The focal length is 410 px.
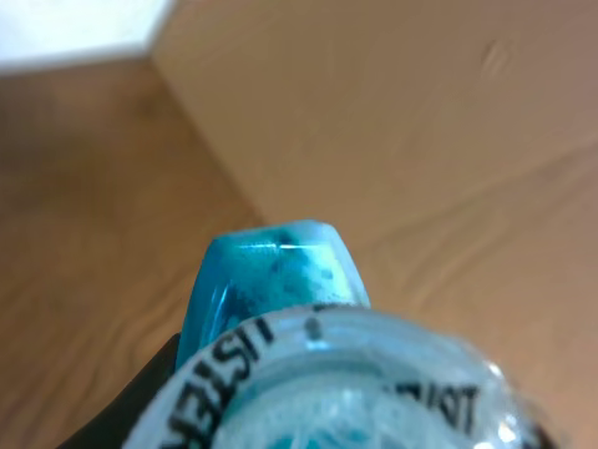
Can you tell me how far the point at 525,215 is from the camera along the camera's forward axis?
15.94 inches

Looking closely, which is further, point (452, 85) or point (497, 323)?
point (497, 323)

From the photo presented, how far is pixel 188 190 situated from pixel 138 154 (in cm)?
8.5

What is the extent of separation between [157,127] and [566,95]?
50.2cm

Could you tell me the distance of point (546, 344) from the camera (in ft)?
1.432

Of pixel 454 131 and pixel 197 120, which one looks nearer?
pixel 454 131

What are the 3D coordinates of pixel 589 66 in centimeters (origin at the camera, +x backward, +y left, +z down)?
(-33.8, -23.6, -12.8)

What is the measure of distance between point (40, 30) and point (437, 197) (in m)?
0.499

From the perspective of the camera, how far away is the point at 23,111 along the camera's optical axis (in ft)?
1.510

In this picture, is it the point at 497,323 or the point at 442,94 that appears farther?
the point at 497,323

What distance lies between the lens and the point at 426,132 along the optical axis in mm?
425

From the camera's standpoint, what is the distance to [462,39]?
37.8 cm

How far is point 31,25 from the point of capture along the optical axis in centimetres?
44.6

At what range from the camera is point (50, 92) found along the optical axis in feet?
1.626

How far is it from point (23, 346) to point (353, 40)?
0.448m

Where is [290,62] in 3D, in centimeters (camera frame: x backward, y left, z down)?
(-48.0, 1.0, -19.2)

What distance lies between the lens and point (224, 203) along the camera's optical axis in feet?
2.036
